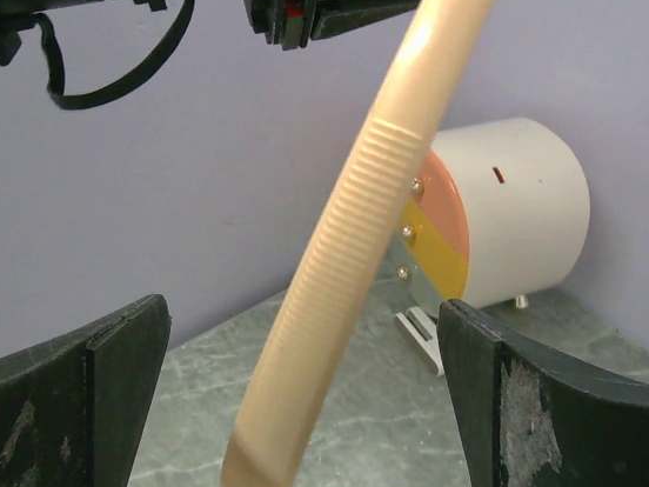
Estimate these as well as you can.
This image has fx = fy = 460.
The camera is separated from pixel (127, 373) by twelve centimetres.
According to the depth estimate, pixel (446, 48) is nine centimetres from the camera.
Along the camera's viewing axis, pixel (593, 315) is sixty-seven centimetres out.
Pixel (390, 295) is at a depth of seventy-one centimetres.
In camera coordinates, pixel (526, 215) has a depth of fifty-two centimetres.
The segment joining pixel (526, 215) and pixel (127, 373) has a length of forty-nine centimetres.
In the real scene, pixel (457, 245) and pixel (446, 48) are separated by forty-six centimetres, point to point.
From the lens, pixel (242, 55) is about fifty-three centimetres away.
